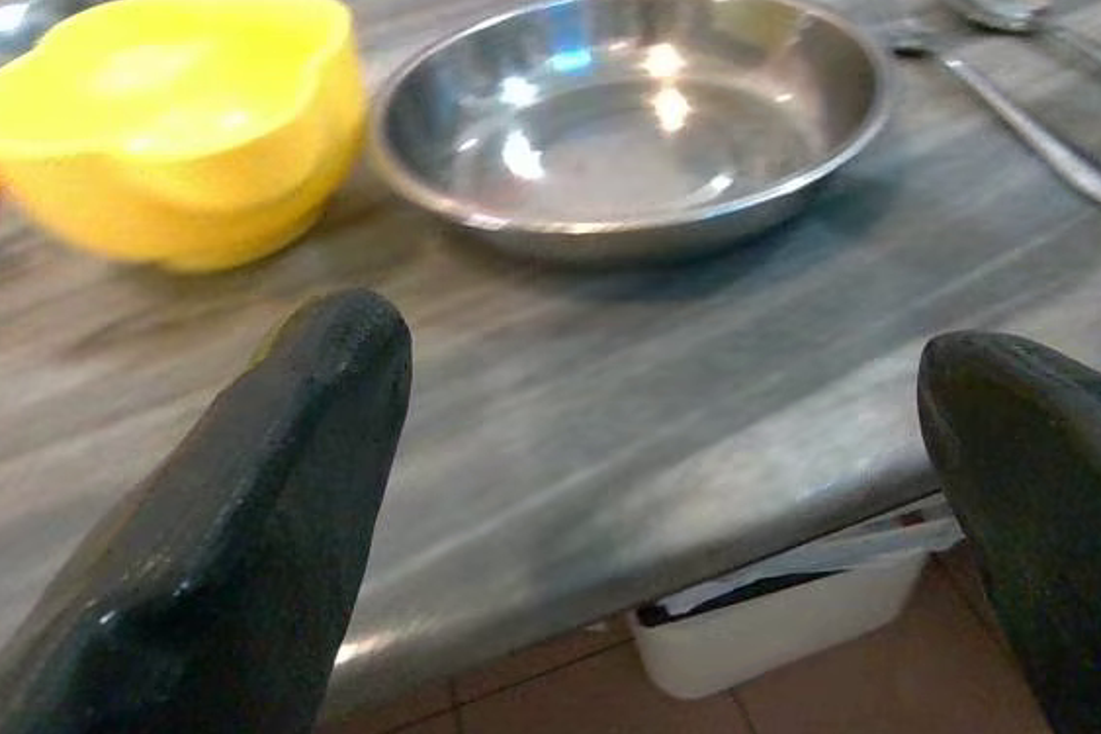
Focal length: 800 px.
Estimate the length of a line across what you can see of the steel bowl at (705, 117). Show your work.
Physical size ~ 14.4 cm
Edges: (375, 150), (891, 99)
Apparent size = sqrt((891 - 375)**2 + (150 - 99)**2) = 519 px
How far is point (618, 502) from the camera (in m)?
0.159
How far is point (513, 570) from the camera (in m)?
0.151
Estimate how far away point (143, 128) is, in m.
0.247
